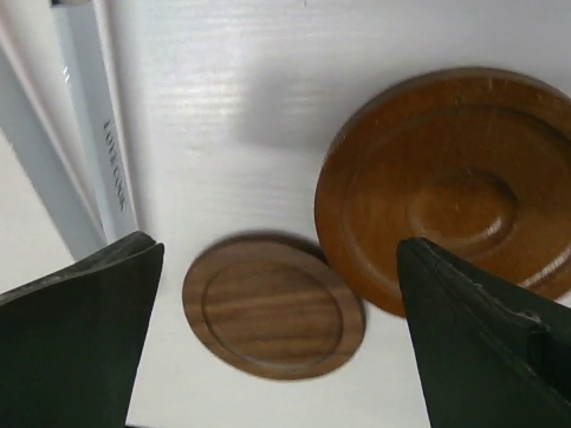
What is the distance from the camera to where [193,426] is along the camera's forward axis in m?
0.293

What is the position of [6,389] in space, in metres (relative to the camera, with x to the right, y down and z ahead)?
(-0.042, 0.026, 0.070)

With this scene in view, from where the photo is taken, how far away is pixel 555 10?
5.49 inches

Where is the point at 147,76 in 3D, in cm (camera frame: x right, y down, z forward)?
(-5.3, -5.3, 17.6)

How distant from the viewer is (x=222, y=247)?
20.9 cm

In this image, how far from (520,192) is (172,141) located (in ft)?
0.445

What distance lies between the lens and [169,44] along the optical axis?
168 millimetres

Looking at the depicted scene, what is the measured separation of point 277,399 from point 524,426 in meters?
0.205

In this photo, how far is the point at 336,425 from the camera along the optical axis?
0.266 m

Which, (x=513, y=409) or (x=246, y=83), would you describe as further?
(x=246, y=83)

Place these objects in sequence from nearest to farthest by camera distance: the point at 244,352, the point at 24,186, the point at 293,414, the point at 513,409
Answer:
1. the point at 513,409
2. the point at 24,186
3. the point at 244,352
4. the point at 293,414

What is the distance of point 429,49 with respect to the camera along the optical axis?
0.152m

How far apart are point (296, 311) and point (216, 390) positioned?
0.284ft

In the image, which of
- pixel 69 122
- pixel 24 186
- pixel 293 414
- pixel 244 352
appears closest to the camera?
pixel 69 122

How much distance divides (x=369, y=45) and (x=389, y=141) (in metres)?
0.034

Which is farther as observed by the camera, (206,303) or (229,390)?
(229,390)

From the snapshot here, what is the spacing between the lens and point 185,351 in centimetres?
25.7

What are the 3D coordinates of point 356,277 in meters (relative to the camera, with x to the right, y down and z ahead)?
(0.030, 0.026, 0.195)

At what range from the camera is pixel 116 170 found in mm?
202

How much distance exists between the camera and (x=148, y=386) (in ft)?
0.919

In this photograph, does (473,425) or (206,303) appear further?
(206,303)

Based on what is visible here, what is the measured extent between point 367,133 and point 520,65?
0.055 m
